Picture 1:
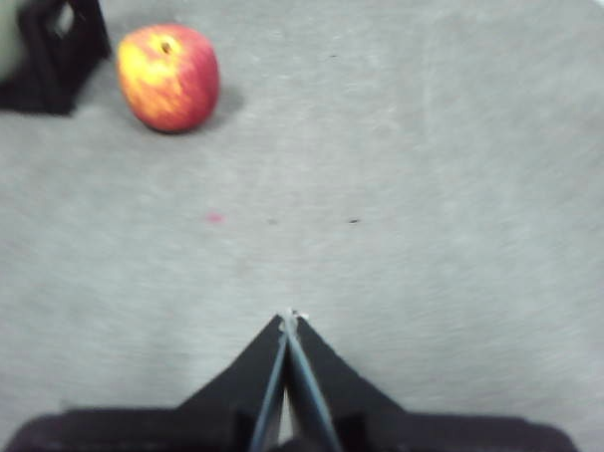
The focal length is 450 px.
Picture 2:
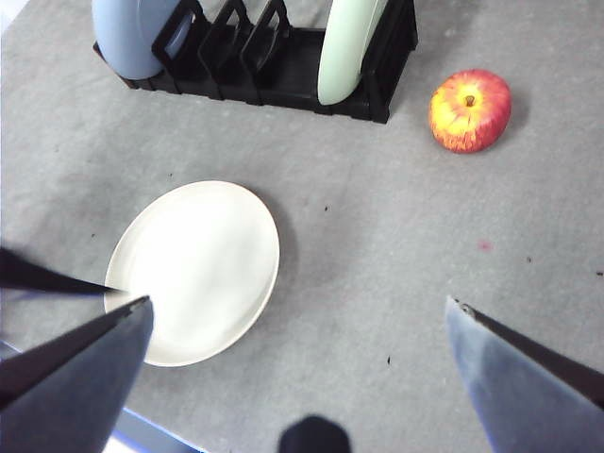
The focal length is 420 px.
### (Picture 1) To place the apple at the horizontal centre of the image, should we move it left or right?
Right.

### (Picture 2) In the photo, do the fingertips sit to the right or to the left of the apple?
Left.

